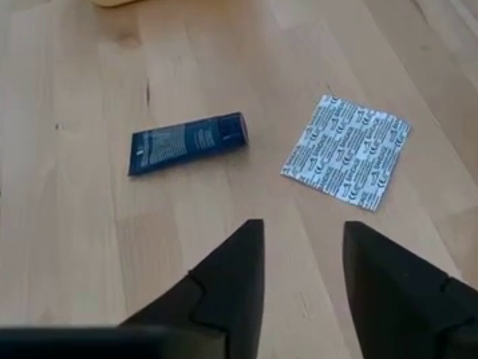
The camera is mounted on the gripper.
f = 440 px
Q1. the blue tube located at (169, 146) less than 60 centimetres from the end effector fingertips
A1. yes

